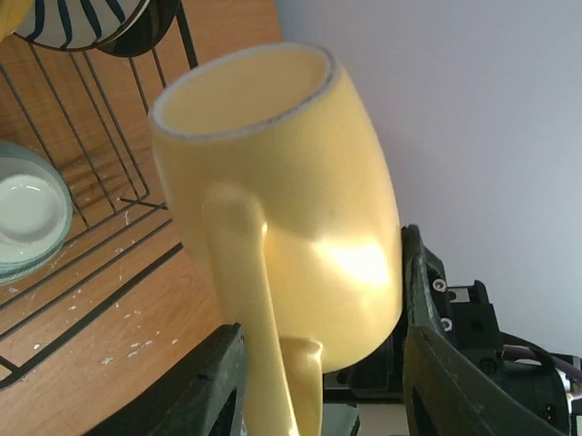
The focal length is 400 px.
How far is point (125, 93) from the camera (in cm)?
41.9
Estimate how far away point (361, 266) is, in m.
0.126
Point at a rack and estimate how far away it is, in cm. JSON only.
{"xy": [117, 197], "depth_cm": 41.2}
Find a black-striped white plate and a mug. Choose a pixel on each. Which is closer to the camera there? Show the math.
Black-striped white plate: at (88, 1), depth ≈ 27.0 cm
Mug: at (269, 161), depth ≈ 9.9 cm
Comparison: 9.9 < 27.0
Answer: mug
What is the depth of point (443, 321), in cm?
19.6
